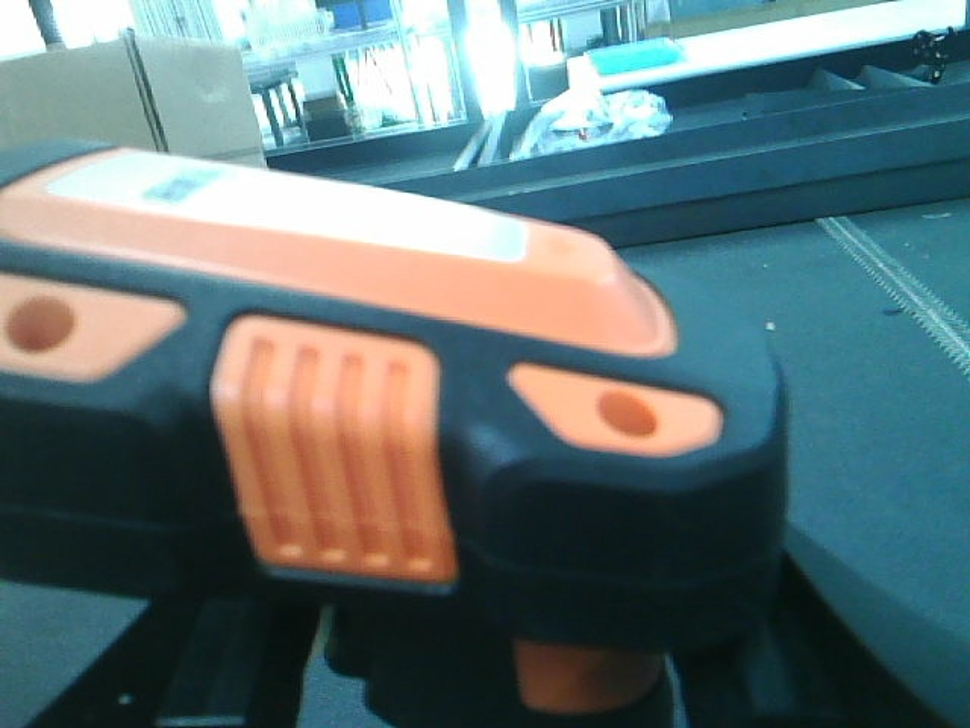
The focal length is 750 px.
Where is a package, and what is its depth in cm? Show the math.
Position in the image: (581, 120)
Edges: (527, 127), (665, 103)
Size in pixels = √((665 - 527)² + (127 - 103)²) = 140 px
Physical size ≈ 28.2 cm
Depth = focal length × physical size / size in pixels = 750 × 28.2 / 140 = 151.1 cm
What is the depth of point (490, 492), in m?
0.063
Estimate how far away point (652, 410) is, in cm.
6.9
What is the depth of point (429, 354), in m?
0.069
